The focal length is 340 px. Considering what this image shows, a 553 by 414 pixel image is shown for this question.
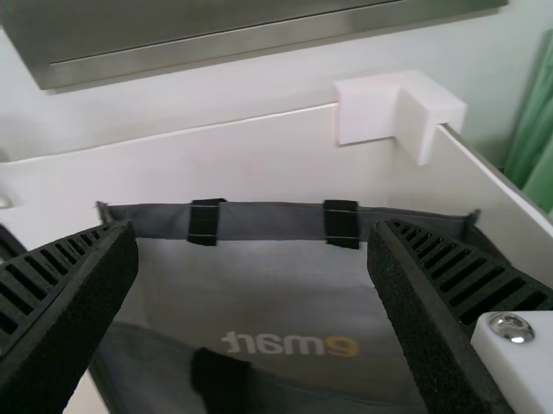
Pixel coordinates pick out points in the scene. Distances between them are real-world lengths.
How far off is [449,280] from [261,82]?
1.551 ft

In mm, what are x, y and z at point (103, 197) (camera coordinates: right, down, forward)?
(-207, -10, 402)

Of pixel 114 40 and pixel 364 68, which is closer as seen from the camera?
pixel 114 40

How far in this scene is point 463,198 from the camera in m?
0.289

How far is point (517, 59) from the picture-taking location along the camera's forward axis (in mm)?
520

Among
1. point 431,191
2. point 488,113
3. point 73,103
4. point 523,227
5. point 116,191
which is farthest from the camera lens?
point 488,113

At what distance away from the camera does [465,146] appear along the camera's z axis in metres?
0.281

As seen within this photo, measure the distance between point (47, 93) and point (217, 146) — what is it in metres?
0.286

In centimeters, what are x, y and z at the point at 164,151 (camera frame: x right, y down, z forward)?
(-12.4, -6.1, 37.4)

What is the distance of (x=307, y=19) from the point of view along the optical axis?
45.0 cm

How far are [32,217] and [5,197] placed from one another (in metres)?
0.037

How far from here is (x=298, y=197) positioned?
43.9 centimetres

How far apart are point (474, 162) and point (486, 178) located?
0.054 feet

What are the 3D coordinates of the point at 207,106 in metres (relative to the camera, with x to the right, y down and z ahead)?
(-0.105, -0.151, 0.513)

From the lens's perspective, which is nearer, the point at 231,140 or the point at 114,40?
the point at 231,140

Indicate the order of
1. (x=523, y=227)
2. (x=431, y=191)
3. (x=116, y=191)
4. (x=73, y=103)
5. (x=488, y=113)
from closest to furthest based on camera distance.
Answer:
(x=523, y=227), (x=431, y=191), (x=116, y=191), (x=73, y=103), (x=488, y=113)

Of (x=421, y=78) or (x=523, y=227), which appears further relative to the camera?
(x=421, y=78)

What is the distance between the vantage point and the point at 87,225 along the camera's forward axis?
1.396 ft

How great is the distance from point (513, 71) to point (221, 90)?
0.460 meters

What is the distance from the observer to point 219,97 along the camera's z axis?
0.508 metres

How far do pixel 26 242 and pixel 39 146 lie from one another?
0.549ft

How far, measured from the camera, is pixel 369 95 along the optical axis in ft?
1.139

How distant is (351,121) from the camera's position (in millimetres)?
367
